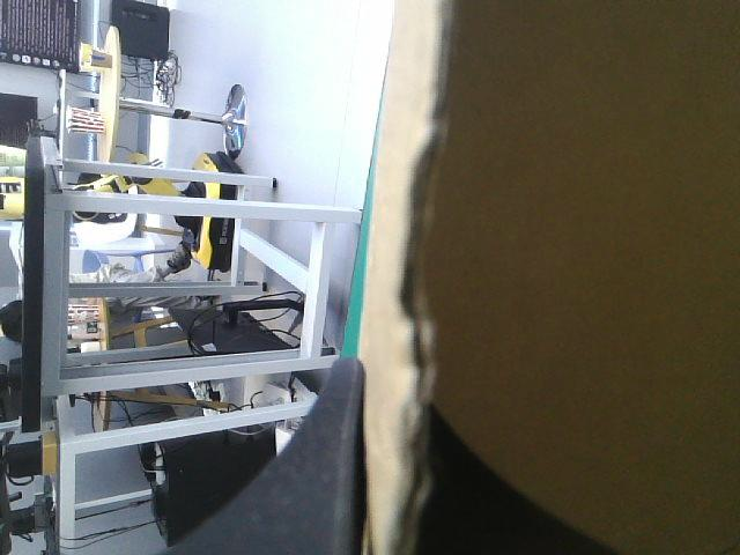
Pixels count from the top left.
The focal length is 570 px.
[request] checking depth order, the surface at (x=250, y=330) or the surface at (x=347, y=401) nearer the camera?
[A] the surface at (x=347, y=401) [B] the surface at (x=250, y=330)
[reply] [A] the surface at (x=347, y=401)
[request] I need the actual distance from the surface at (x=347, y=401) to the surface at (x=52, y=423), not the on-screen one.
[A] 2.21 metres [B] 0.50 metres [C] 1.35 metres [D] 0.82 metres
[reply] [A] 2.21 metres
[request] What's the range from the camera to the surface at (x=309, y=431)?
[A] 0.06 metres [B] 0.03 metres [C] 0.09 metres [D] 0.04 metres
[reply] [C] 0.09 metres
[request] the depth at the surface at (x=252, y=71)?
[A] 7.43 metres [B] 16.01 metres [C] 3.45 metres [D] 34.52 metres
[reply] [C] 3.45 metres
[request] Can you see whether the surface at (x=183, y=493) or the surface at (x=317, y=175) is farther from the camera?
[A] the surface at (x=183, y=493) [B] the surface at (x=317, y=175)
[reply] [B] the surface at (x=317, y=175)
[request] The surface at (x=52, y=423) — depth?
[A] 4.84 metres [B] 7.61 metres [C] 3.08 metres [D] 1.96 metres
[reply] [D] 1.96 metres
[request] Between the surface at (x=309, y=431) and the surface at (x=252, y=71), how far is it?
[A] 3.59 metres [B] 29.63 metres [C] 14.67 metres [D] 7.26 metres
[reply] [A] 3.59 metres
